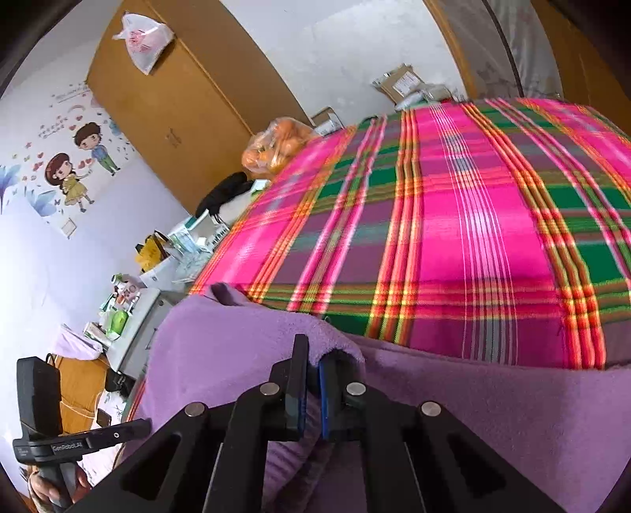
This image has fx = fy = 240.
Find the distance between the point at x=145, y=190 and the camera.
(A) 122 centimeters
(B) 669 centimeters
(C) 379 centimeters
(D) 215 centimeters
A
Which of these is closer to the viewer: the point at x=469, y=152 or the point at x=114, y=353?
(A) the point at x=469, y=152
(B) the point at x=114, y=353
A
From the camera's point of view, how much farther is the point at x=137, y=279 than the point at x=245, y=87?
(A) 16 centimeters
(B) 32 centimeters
B
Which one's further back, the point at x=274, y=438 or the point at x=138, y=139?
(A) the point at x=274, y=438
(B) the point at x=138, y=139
B
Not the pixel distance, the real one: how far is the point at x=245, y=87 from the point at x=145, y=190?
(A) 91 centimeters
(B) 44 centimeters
A
